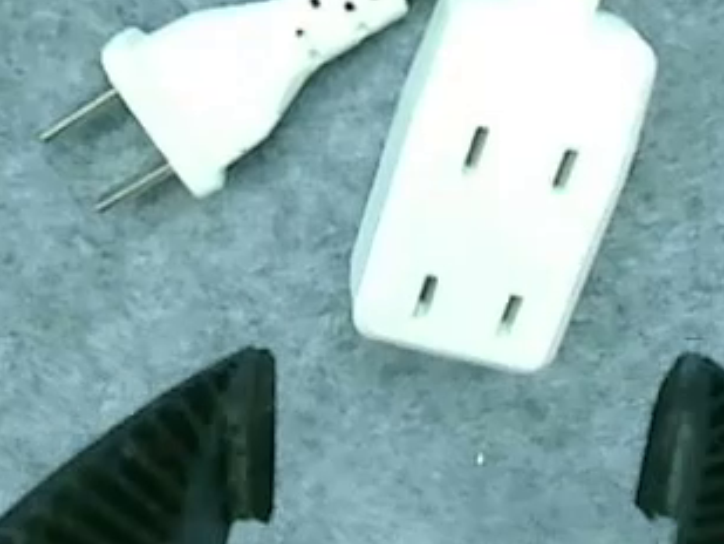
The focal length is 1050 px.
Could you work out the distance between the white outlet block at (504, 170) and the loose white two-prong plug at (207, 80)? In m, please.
About 0.044 m.
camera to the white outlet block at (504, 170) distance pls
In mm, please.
About 144 mm.
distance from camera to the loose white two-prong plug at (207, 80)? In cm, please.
About 15.0 cm.
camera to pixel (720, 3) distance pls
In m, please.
About 0.153 m.
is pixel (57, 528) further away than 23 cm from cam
No.
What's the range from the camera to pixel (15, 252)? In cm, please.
About 17.4 cm.
